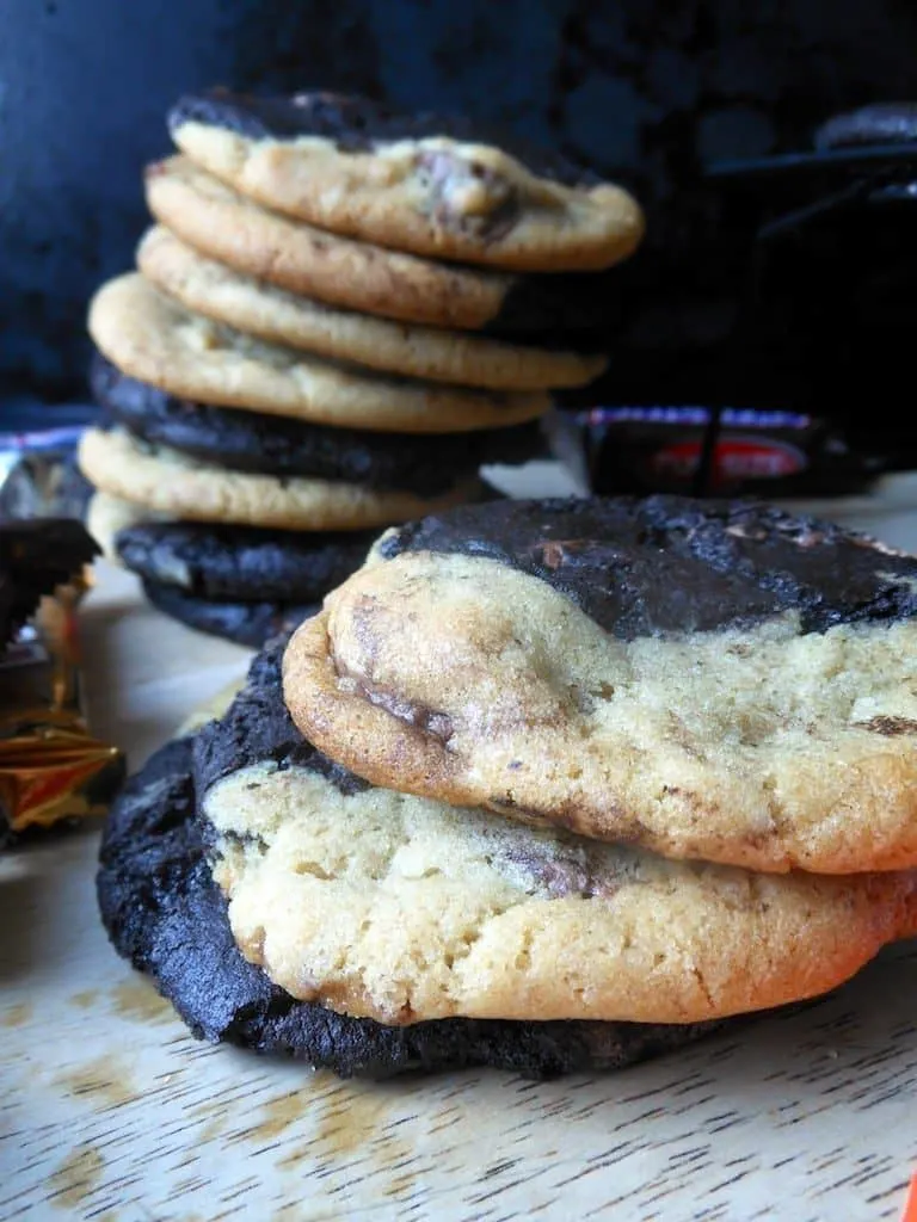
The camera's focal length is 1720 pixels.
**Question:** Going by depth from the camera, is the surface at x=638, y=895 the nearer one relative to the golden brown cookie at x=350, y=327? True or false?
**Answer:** True.

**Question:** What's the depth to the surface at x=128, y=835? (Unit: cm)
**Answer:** 24.5 centimeters.

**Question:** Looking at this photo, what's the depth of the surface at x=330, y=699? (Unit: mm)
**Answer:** 217 millimeters.

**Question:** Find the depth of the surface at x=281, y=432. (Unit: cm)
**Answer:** 31.1 centimeters.

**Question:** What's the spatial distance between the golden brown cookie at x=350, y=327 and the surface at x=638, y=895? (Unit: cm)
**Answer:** 12.9 centimeters.

